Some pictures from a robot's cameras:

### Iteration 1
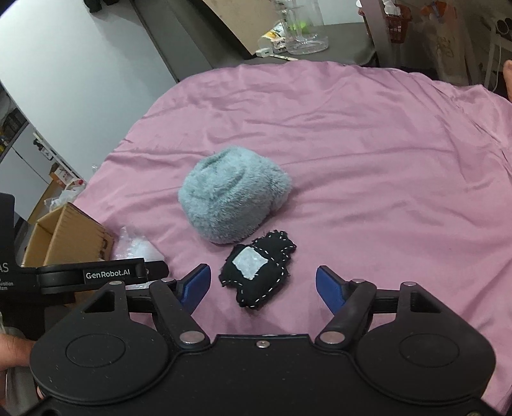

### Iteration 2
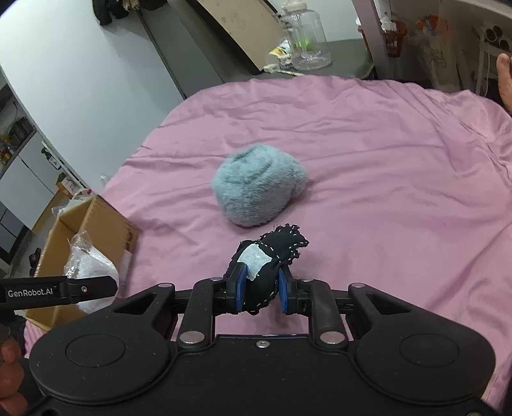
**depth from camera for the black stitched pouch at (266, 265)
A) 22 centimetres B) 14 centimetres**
B) 14 centimetres

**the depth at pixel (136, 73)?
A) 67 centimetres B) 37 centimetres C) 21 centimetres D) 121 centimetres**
D) 121 centimetres

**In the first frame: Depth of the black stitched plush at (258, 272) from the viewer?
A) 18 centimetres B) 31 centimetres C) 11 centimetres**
A) 18 centimetres

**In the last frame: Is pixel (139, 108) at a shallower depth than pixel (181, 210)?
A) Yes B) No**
B) No

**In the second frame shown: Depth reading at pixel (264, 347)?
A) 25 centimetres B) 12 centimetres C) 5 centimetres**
C) 5 centimetres

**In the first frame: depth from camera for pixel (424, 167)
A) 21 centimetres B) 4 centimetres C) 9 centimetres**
A) 21 centimetres

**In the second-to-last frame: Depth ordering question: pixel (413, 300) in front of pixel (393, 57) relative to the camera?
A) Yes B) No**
A) Yes

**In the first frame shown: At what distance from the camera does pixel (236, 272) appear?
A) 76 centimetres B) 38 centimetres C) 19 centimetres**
C) 19 centimetres

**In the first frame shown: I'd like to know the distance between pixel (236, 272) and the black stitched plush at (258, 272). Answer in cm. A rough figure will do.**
2 centimetres

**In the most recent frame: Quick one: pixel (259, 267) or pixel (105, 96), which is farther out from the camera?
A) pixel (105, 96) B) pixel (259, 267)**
A) pixel (105, 96)

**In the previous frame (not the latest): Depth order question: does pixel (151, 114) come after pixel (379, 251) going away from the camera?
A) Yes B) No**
A) Yes

